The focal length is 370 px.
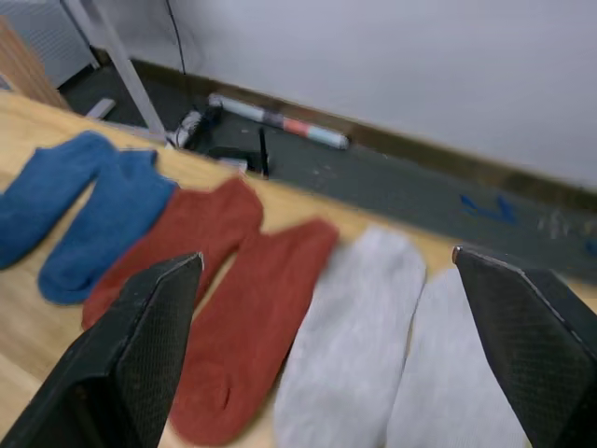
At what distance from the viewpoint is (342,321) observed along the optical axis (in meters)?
0.27

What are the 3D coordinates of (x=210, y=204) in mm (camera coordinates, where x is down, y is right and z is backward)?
(-14, -83, -339)

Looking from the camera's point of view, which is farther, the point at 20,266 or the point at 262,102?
the point at 262,102

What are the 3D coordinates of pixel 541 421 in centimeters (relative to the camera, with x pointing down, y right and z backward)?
(3.9, 4.6, -6.8)

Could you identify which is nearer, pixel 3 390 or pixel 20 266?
pixel 3 390

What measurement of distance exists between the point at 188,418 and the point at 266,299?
0.311 ft

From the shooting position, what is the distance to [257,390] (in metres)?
0.24

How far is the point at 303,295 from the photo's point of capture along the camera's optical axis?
0.28 m

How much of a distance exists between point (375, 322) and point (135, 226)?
22.7cm

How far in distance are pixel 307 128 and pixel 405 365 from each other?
109.2cm

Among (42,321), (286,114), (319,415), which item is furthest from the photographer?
(286,114)

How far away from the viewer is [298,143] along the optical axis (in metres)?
1.27

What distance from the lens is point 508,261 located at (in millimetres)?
80

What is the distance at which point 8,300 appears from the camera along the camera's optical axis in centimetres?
31.0

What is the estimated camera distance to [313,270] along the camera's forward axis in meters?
0.28

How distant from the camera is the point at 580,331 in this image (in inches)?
2.41

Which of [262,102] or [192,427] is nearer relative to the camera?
[192,427]

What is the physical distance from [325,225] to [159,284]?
236 mm

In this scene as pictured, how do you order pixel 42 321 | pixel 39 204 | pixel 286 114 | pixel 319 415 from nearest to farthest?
1. pixel 319 415
2. pixel 42 321
3. pixel 39 204
4. pixel 286 114

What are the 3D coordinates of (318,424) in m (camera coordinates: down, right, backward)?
(0.130, 0.012, -0.229)

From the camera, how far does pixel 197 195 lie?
1.139 ft

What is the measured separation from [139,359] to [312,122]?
1.28m

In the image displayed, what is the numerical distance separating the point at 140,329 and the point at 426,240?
0.889ft
